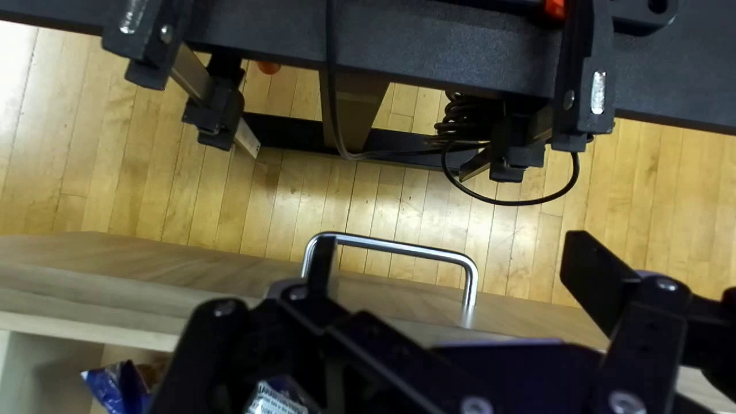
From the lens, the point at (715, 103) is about 239 mm away.
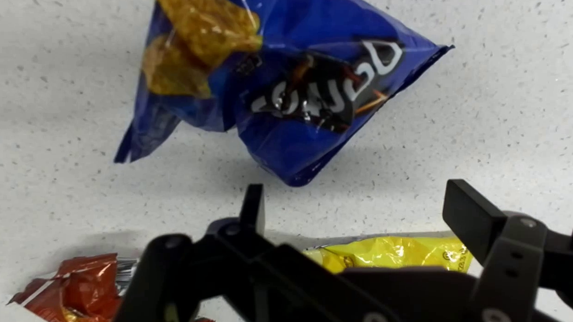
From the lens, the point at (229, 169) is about 222 mm away.
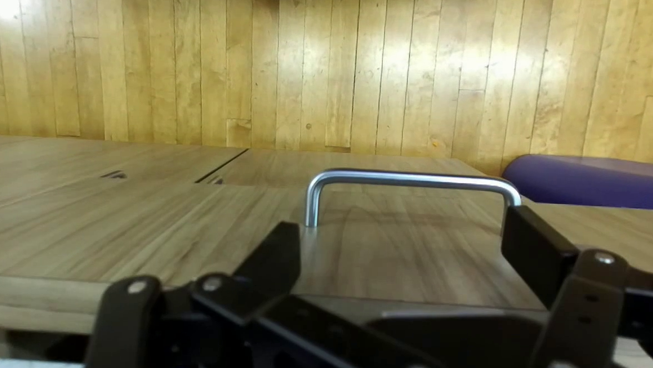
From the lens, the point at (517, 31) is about 873 mm away.
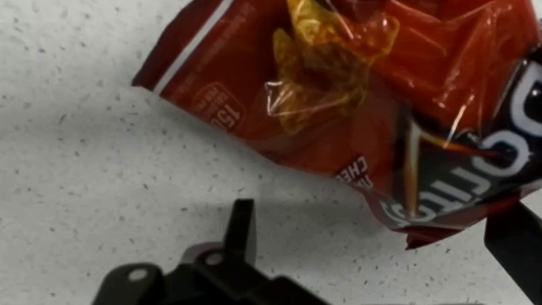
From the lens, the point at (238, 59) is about 158 mm away.
